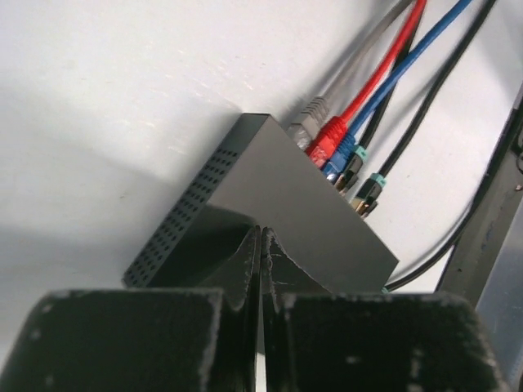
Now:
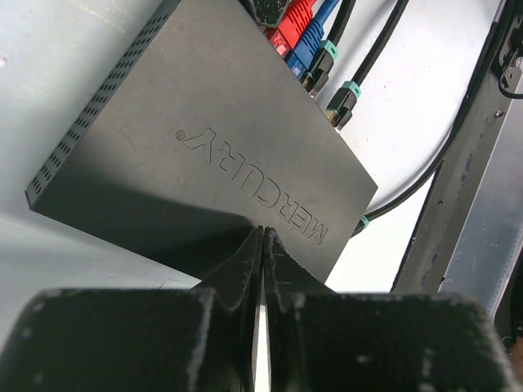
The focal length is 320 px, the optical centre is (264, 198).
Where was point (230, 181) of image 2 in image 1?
hidden
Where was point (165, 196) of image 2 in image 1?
hidden
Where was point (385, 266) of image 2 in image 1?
hidden
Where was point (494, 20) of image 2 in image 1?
[514, 107]
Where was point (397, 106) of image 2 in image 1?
[419, 190]
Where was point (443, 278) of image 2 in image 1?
hidden
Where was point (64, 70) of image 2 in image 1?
[155, 197]
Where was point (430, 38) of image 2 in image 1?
[451, 130]
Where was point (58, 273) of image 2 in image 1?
hidden
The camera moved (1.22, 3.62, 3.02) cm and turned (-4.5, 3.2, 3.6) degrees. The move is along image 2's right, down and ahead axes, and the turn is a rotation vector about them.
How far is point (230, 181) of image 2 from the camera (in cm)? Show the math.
Same point in image 1: hidden, so can't triangulate
Depth by eye ≈ 13.7 cm
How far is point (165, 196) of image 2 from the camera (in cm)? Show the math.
Same point in image 1: hidden, so can't triangulate
Depth by eye ≈ 12.0 cm
